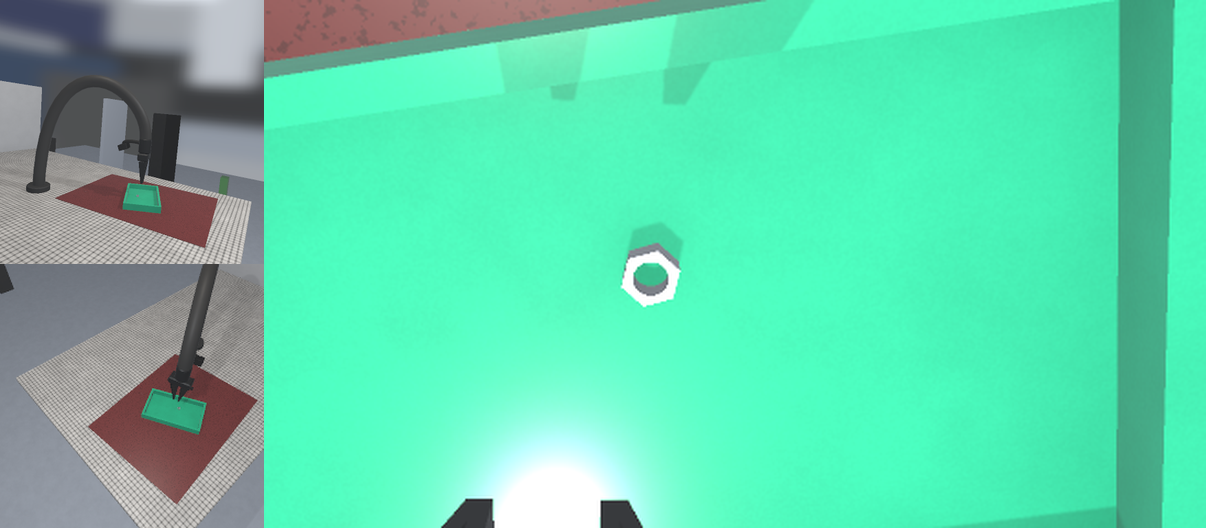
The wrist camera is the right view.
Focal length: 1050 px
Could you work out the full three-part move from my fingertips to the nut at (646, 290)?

15 mm to the right, 11 mm up, 59 mm forward

